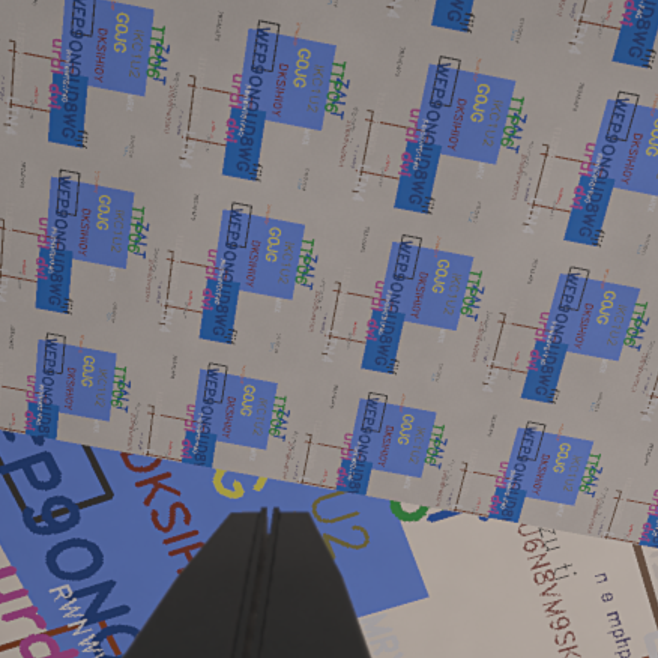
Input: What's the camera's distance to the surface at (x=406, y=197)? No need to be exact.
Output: The surface at (x=406, y=197) sits about 27 centimetres away.
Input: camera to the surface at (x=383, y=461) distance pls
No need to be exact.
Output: 30 centimetres or so.
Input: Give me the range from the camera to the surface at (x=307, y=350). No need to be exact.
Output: Roughly 29 centimetres.
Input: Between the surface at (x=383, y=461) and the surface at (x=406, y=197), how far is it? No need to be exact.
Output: It's about 10 centimetres.
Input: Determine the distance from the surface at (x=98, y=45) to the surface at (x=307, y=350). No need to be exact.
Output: Roughly 12 centimetres.
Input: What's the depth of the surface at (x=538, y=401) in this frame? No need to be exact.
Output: Its depth is about 29 centimetres.
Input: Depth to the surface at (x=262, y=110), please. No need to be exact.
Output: Roughly 27 centimetres.
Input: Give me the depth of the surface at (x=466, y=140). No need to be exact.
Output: Somewhere near 27 centimetres.
